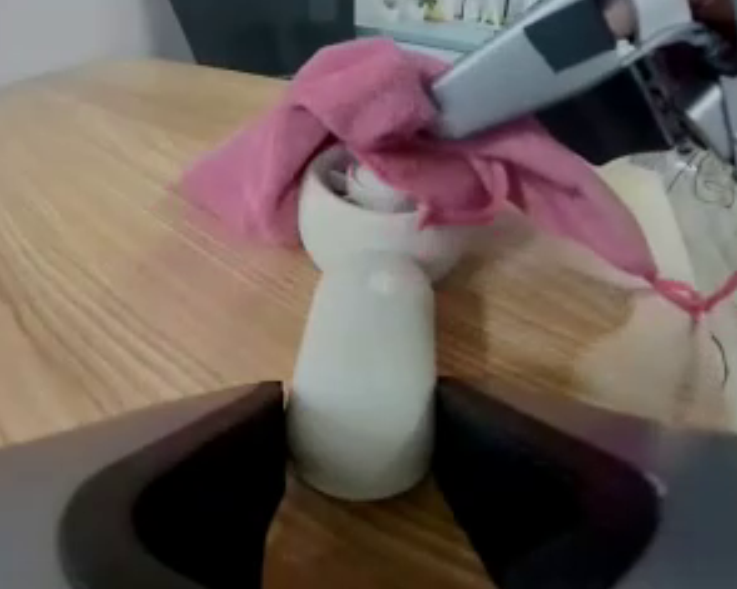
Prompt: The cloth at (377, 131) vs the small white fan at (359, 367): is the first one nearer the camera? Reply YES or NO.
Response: NO.

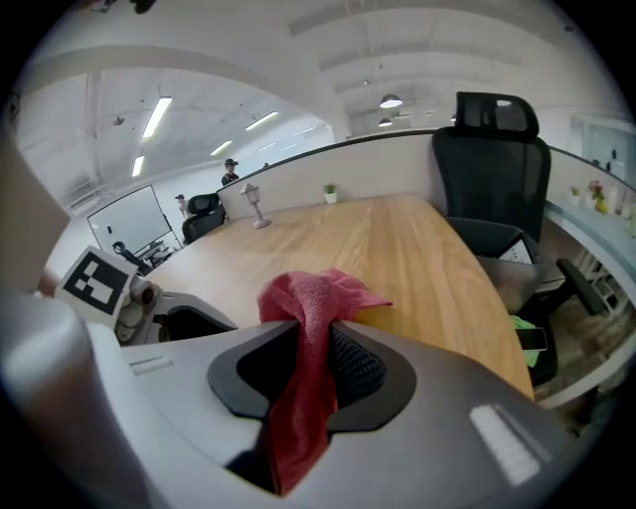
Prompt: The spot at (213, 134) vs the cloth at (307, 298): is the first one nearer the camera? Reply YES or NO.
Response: NO.

